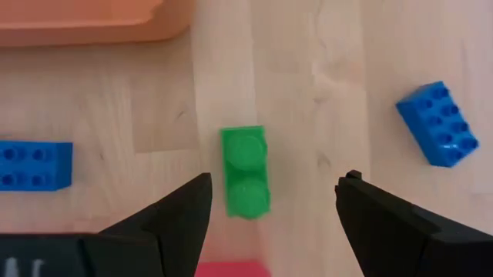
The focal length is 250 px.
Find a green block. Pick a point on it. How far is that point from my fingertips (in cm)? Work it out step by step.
Where the fingertips would meet: pixel (271, 181), depth ≈ 10.9 cm
Green block: pixel (246, 171), depth ≈ 15.8 cm
Forward = object depth − fingertip depth = 15.8 − 10.9 = 4.9 cm
Right of the fingertips ≈ -1.1 cm
Down from the fingertips ≈ 0.2 cm
Total distance = √(forward² + right² + down²) = √(4.9² + (-1.1)² + 0.2²) = 5.0 cm
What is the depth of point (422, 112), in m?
0.19
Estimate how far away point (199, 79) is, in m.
0.19
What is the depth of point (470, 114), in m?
0.22
